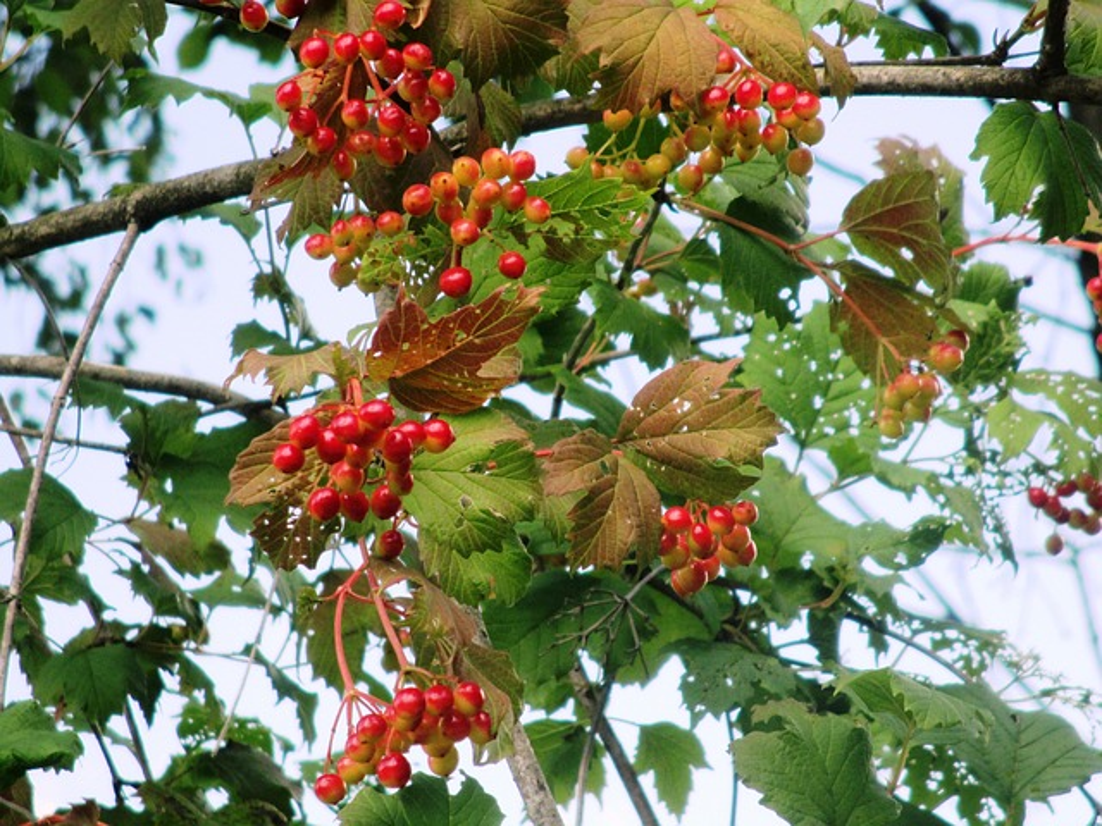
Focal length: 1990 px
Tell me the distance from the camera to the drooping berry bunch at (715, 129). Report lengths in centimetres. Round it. 66
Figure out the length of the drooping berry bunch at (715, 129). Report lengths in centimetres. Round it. 8
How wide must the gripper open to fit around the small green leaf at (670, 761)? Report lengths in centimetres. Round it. 4
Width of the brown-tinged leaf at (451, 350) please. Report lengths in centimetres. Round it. 5
